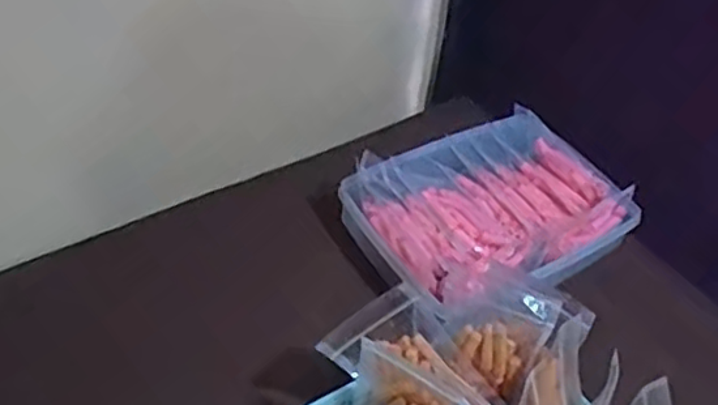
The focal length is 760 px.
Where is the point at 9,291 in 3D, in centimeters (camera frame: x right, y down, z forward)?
(-38.5, 9.9, 83.7)

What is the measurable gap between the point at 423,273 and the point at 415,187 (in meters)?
0.174

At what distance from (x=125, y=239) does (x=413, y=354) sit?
410 millimetres

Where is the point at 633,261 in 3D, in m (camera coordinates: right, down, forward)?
(0.321, 0.069, 0.886)

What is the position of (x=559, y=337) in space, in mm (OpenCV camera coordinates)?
(166, 112, 627)

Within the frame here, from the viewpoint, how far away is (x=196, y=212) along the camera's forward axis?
0.927 m

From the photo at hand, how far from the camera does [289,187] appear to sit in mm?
988

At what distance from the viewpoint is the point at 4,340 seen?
2.884 feet

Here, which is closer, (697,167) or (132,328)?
(697,167)

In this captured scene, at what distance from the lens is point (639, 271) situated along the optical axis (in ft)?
2.897

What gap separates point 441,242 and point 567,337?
0.227m

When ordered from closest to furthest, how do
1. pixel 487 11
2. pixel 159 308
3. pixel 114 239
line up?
pixel 114 239
pixel 159 308
pixel 487 11

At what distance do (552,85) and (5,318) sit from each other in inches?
31.54

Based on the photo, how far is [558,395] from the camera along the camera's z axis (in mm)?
598

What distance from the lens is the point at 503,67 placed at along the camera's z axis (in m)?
1.209

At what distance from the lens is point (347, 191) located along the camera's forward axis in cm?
86.1

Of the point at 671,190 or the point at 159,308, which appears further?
the point at 159,308

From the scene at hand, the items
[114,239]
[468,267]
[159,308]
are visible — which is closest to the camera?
[468,267]

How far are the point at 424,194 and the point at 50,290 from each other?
0.447m

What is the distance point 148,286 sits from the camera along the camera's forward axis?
949mm

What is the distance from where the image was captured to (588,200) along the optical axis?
88.3 cm

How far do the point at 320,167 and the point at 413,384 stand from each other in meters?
0.443

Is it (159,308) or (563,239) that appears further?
(159,308)
